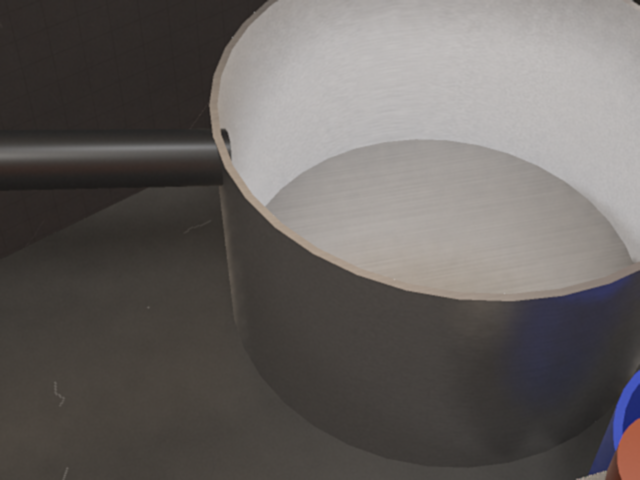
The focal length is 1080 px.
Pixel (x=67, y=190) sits eighty-seven centimetres from the camera.
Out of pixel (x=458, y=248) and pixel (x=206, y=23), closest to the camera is pixel (x=458, y=248).
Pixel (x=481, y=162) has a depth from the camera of fifty-six centimetres.
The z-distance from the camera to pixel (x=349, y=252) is fifty-one centimetres.
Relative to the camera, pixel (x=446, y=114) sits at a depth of fifty-five centimetres.
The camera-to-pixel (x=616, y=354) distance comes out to forty-one centimetres.
